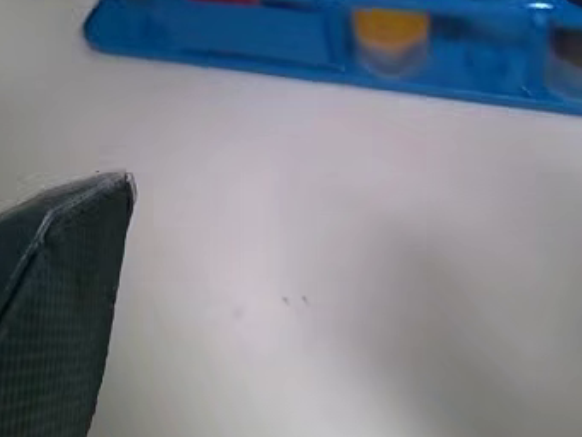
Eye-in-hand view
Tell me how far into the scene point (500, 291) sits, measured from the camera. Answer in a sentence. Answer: It's roughly 199 millimetres from the lens.
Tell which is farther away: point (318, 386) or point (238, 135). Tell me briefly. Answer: Farther: point (238, 135)
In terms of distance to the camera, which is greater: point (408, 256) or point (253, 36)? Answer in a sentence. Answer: Point (253, 36) is further.
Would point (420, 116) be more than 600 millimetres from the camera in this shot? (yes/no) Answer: no
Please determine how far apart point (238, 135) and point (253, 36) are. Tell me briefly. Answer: Roughly 37 millimetres in a straight line.
